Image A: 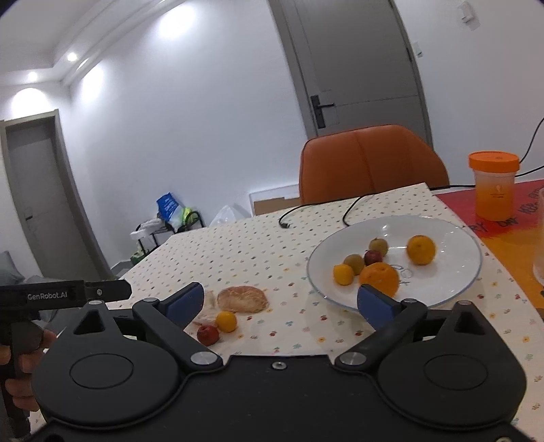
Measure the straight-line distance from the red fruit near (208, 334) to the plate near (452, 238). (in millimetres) approximately 315 mm
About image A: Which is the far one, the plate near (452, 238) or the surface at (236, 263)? the surface at (236, 263)
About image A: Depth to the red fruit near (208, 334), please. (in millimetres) approximately 252 mm
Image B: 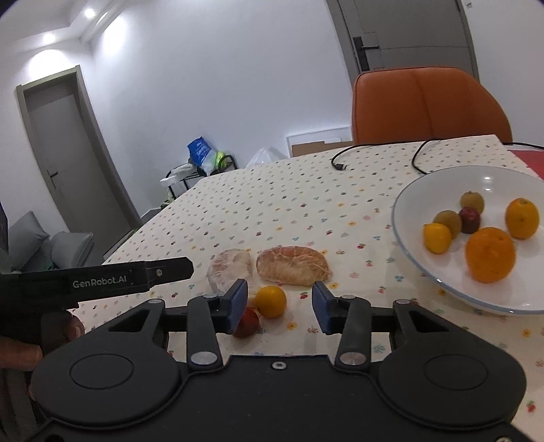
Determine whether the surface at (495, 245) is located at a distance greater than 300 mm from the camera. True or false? false
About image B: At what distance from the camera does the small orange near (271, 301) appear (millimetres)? approximately 185 mm
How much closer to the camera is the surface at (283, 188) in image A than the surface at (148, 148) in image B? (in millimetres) 349 mm
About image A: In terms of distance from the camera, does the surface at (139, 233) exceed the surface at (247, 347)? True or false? true
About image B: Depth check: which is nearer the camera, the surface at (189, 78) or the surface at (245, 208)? the surface at (245, 208)
